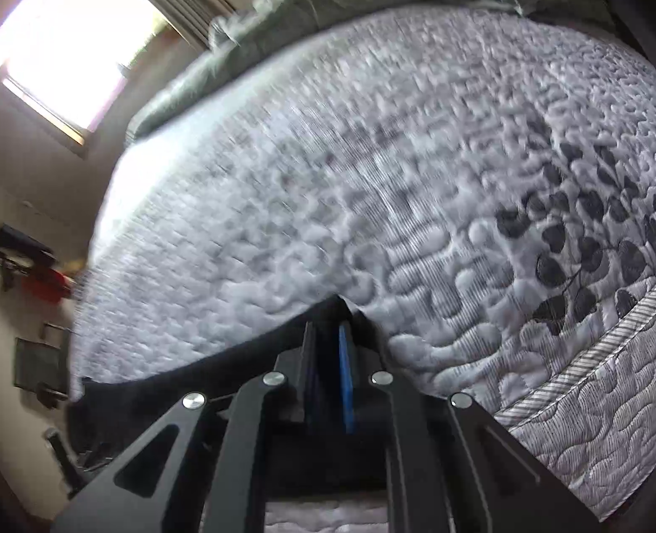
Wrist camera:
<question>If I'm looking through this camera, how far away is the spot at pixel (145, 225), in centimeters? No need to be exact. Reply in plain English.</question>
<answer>The camera is 47 cm from the spot at pixel (145, 225).</answer>
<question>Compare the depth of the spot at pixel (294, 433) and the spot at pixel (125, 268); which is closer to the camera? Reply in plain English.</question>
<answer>I'd say the spot at pixel (294, 433).</answer>
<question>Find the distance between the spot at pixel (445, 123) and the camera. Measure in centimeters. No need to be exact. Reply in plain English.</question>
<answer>17 cm from the camera.</answer>
